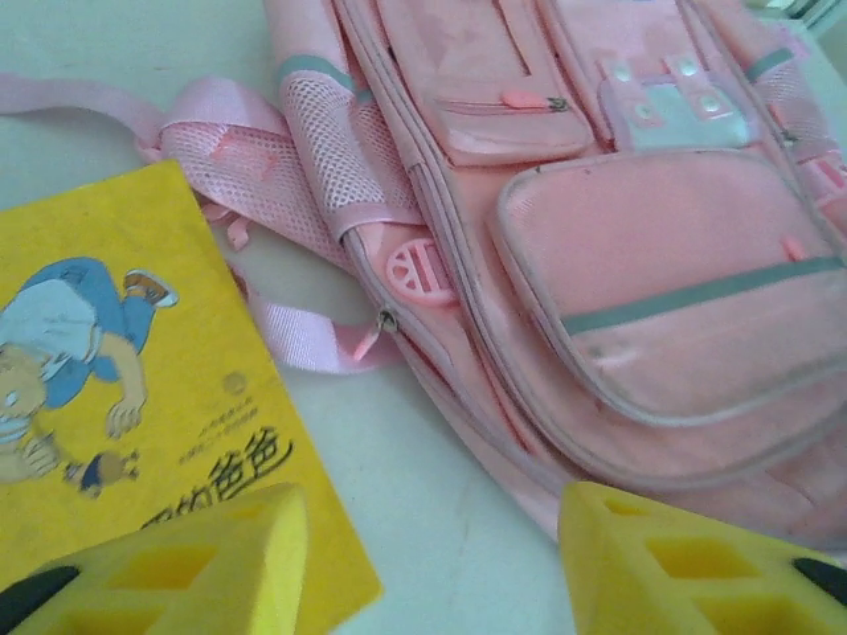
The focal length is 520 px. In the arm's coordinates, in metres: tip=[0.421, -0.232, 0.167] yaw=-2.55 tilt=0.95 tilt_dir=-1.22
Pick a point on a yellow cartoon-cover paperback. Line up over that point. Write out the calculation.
Yellow cartoon-cover paperback: at (119, 384)
Spot straight below the gripper: (334, 536)
Offset right in the image ≈ -0.089 m
Offset up in the image ≈ 0.055 m
Image right, in the arm's axes = (cos(yaw), sin(yaw)) = (cos(-2.55), sin(-2.55)) = (-0.830, -0.558)
Image up, in the arm's axes = (-sin(yaw), cos(yaw)) = (0.558, -0.830)
Move = offset right * image right + offset up * image up = -0.089 * (-0.830, -0.558) + 0.055 * (0.558, -0.830) = (0.105, 0.004) m
Target = tip + move = (0.421, -0.232) + (0.105, 0.004) = (0.526, -0.228) m
Length of the move = sqrt(0.105^2 + 0.004^2) = 0.105 m
Lined up before the move (within 0.02 m)? 0.105 >= 0.02, so no
